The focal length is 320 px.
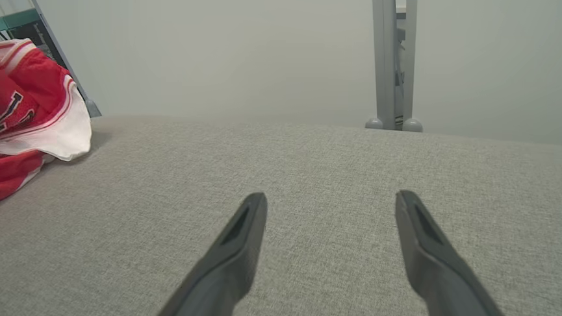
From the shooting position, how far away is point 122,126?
0.521m

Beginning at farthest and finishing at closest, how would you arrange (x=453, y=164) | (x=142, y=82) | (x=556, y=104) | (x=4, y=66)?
(x=142, y=82), (x=556, y=104), (x=4, y=66), (x=453, y=164)

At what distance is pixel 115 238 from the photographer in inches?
10.35

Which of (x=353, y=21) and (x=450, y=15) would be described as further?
(x=353, y=21)

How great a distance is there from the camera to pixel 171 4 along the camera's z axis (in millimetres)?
756

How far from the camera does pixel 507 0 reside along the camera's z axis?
437 mm

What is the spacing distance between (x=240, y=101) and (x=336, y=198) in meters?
0.605

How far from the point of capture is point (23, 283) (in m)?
0.245

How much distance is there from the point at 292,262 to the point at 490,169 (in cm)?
18.6

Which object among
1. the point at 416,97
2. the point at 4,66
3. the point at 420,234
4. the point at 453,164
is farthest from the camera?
the point at 416,97

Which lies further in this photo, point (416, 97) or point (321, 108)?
point (321, 108)

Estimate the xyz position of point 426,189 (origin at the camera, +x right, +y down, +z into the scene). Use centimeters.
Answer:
(11.4, 2.5, 23.9)

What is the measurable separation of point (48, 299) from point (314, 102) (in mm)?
570

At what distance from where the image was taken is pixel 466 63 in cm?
51.2

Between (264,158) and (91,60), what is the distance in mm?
910

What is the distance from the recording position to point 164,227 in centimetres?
26.3

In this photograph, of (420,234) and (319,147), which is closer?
(420,234)

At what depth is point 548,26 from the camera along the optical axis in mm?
424

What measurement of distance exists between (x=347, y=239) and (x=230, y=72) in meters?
0.641

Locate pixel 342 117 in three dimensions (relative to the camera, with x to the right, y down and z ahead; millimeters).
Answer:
(131, -87, 686)

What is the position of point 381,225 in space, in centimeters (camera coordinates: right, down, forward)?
(6.9, 4.7, 21.4)

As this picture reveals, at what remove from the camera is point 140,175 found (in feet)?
1.138

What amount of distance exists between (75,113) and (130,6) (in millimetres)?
486
